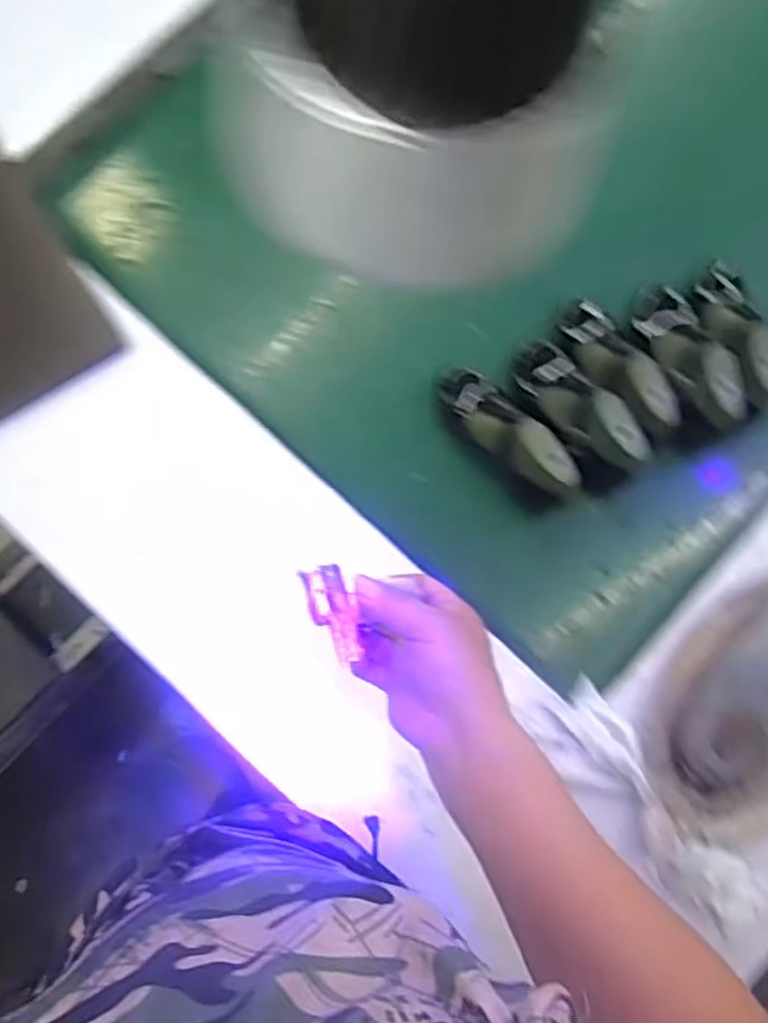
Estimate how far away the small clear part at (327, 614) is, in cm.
47.1
